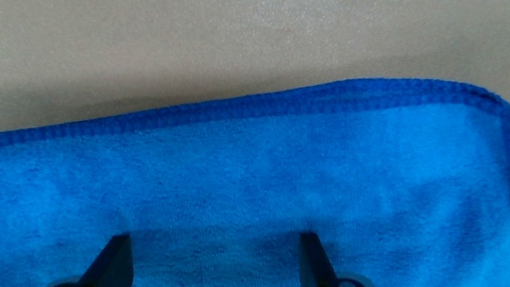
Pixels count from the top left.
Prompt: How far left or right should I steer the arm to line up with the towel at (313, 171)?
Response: Right: 4.0 centimetres.

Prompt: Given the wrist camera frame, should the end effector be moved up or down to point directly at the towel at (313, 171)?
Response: Up.

